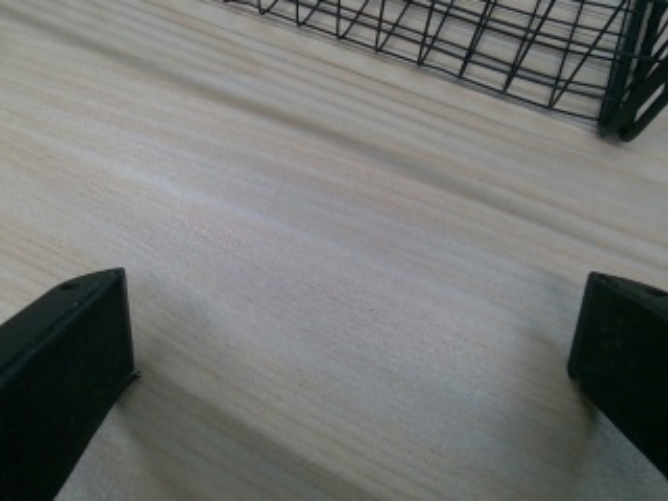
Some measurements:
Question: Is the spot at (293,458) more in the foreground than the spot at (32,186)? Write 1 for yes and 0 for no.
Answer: 1

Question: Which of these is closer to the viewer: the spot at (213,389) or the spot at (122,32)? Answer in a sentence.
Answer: Comparing the spot at (213,389) with the spot at (122,32), the nearer to the camera is the spot at (213,389).

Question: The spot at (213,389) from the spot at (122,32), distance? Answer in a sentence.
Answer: A straight line from the spot at (213,389) to the spot at (122,32) would be 11.8 centimetres long.

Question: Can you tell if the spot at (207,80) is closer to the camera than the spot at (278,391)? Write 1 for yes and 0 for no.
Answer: 0

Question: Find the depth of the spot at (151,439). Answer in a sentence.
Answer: Measured from the camera, the spot at (151,439) is 8.7 centimetres away.

